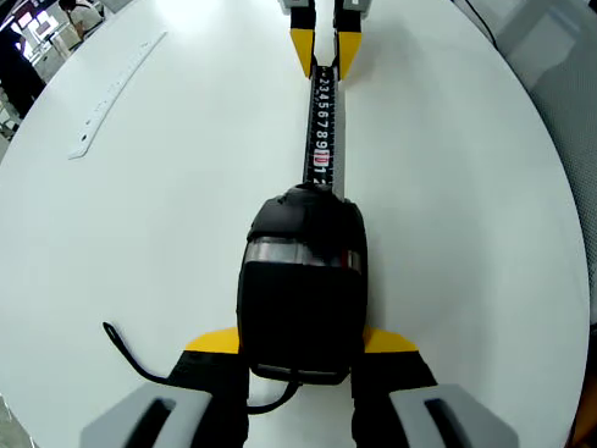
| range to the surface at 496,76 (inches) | 8 |
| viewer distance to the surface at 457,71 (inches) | 9 |
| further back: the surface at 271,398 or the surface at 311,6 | surface at 311,6 |
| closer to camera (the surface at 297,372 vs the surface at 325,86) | surface at 297,372 |
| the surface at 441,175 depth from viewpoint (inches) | 7 |
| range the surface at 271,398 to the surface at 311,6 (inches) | 12 |
